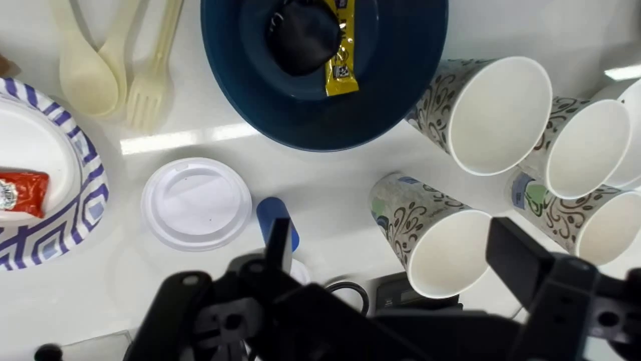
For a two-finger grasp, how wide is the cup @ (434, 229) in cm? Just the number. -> 7.8
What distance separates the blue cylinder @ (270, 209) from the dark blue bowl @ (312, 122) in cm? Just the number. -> 9.0
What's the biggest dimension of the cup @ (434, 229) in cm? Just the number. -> 11.5
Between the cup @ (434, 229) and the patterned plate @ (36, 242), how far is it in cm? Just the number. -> 31.7
